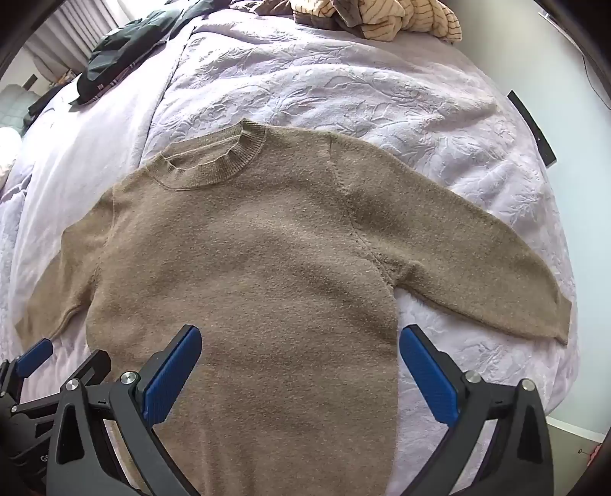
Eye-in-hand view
Say the depth of the surface at <220, 129>. No need to be exact. 28 cm.
Measure the straight-line distance from the surface at <367, 174> to the surface at <382, 338>. No need to be exact. 17 cm.
Checking: how far is the surface at <349, 348> from my camera right now? No need to be exact. 21 cm.
